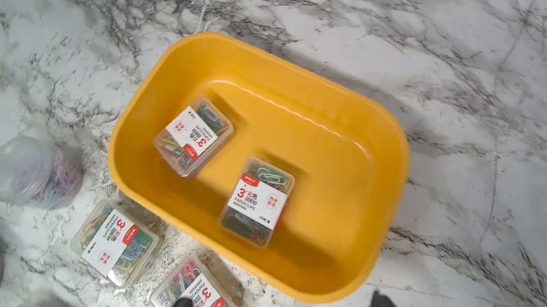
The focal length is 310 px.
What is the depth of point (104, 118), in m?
0.356
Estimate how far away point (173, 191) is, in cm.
31.7
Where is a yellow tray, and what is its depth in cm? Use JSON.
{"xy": [304, 123], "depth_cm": 33.3}
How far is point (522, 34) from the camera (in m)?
0.357
